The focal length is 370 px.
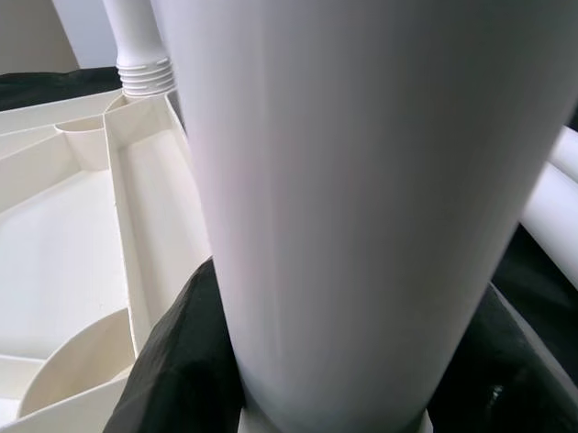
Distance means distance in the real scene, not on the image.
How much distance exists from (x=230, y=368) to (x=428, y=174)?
0.043 meters

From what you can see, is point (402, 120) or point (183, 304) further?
point (183, 304)

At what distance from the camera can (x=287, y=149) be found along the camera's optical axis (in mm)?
44

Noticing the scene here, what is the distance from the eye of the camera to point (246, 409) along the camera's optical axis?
0.219ft

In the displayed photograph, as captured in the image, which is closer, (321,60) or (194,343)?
(321,60)

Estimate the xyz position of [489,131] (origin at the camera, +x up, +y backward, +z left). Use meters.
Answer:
(0.010, -0.043, -0.023)

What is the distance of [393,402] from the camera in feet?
0.186

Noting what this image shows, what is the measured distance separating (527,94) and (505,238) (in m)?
0.024

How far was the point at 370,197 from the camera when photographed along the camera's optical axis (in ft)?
0.147

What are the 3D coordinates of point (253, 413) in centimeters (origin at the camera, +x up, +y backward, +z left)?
(-3.4, -6.5, 0.6)

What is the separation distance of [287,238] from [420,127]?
0.022m

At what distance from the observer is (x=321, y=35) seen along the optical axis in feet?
0.121

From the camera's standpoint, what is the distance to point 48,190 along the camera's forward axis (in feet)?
0.921

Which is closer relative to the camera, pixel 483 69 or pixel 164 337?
pixel 483 69

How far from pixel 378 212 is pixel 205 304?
0.118ft

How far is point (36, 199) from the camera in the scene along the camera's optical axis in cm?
27.4

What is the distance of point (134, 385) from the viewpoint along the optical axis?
58mm

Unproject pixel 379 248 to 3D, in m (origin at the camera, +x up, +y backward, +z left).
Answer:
(-0.004, -0.049, -0.012)

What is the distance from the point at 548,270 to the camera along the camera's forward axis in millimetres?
228

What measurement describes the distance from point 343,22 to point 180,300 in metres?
0.054
